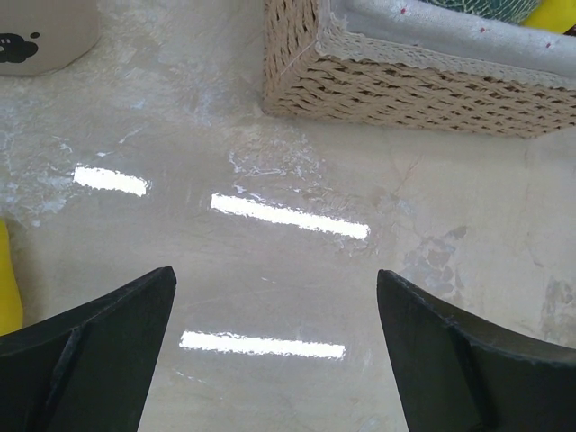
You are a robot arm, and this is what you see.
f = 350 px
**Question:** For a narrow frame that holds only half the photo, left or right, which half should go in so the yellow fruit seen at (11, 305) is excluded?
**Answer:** right

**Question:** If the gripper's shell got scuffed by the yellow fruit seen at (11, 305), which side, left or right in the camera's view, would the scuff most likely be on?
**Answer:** left

